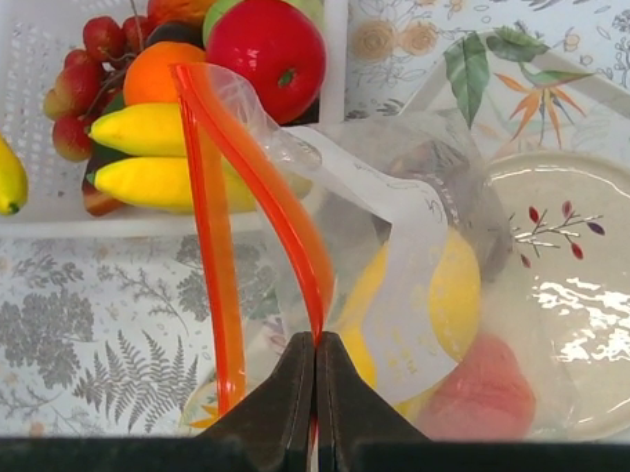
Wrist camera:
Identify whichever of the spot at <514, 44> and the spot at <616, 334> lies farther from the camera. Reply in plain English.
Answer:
Comparing how far the spot at <514, 44> and the spot at <616, 334> are from the camera, the farther is the spot at <514, 44>.
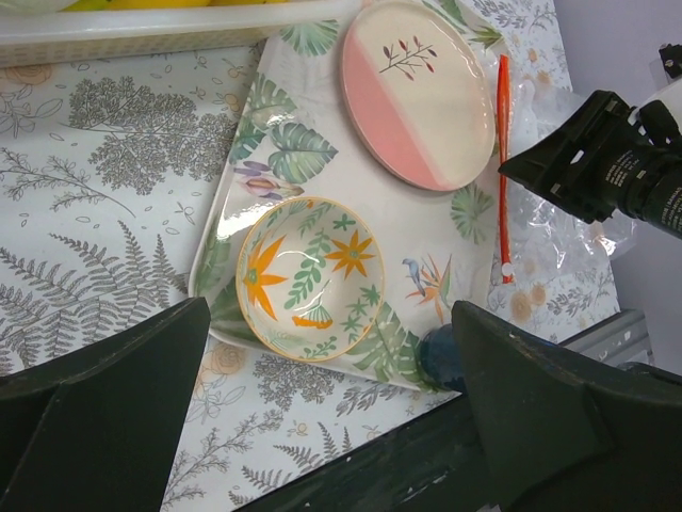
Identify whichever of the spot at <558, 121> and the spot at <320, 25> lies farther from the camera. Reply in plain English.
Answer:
Comparing how far the spot at <558, 121> and the spot at <320, 25> are from the camera, the farther is the spot at <558, 121>.
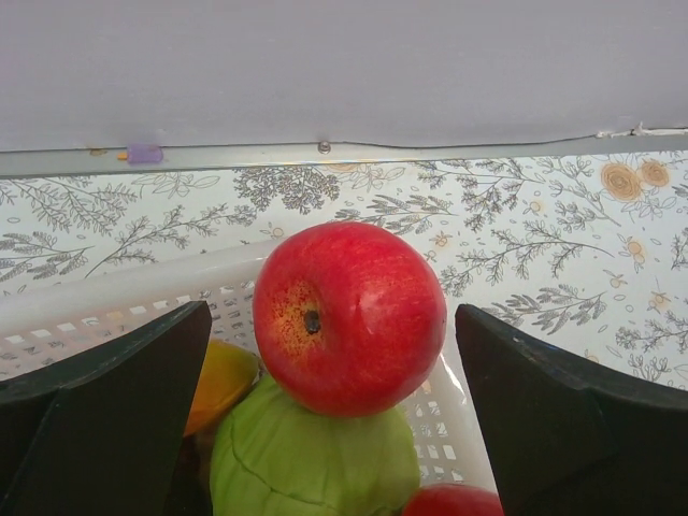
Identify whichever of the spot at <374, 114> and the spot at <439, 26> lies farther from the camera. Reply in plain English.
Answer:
Comparing how far the spot at <374, 114> and the spot at <439, 26> are from the camera, the farther is the spot at <374, 114>.
